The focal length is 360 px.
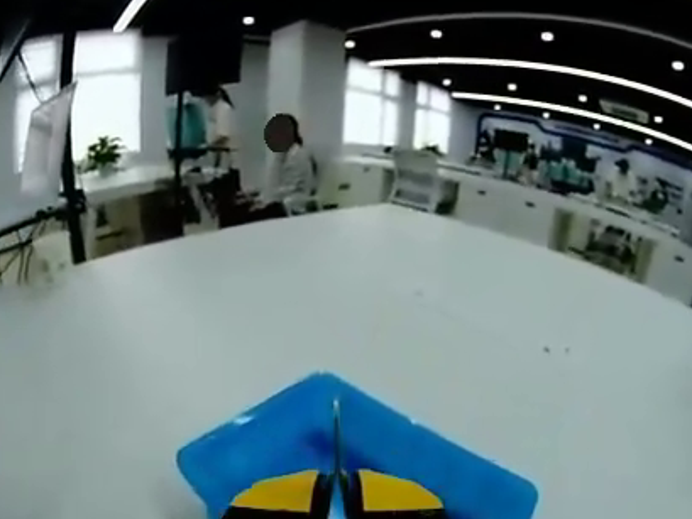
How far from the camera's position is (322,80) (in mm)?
3948

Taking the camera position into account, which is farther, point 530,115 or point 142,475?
point 530,115

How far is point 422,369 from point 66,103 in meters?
0.746

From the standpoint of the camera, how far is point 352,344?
37.0cm

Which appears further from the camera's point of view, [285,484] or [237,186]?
[237,186]

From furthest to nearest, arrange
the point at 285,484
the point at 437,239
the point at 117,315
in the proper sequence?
the point at 437,239 → the point at 117,315 → the point at 285,484

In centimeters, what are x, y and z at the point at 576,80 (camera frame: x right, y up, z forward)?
(341.1, 278.6, 405.7)

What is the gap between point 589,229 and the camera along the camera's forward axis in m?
3.640

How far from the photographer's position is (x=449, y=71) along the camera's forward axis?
5457 millimetres

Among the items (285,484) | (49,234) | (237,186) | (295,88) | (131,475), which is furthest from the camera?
(295,88)

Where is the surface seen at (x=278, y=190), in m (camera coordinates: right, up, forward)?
(-0.431, 0.452, 2.258)

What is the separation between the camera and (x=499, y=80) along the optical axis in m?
5.193

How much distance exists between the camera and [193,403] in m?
0.261

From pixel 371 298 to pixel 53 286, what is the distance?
0.515 meters

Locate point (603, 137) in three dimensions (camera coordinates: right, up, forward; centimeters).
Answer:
(404.5, 205.7, 437.5)

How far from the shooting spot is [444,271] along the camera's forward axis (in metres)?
0.599

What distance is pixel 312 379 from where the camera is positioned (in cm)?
23.1

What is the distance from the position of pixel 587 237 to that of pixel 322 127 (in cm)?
351.9

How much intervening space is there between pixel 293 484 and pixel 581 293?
0.659 meters

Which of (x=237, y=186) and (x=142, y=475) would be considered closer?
(x=142, y=475)

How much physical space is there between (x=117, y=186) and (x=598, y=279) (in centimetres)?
211.1

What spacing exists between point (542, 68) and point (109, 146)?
5.077 metres

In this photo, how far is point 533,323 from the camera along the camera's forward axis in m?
0.442
